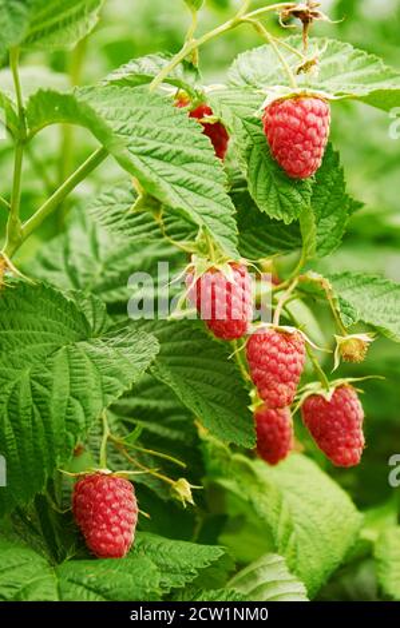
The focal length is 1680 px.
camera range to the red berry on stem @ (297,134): 486 mm
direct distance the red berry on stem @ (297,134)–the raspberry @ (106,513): 123 mm
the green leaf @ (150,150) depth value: 470 mm
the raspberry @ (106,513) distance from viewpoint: 487 mm
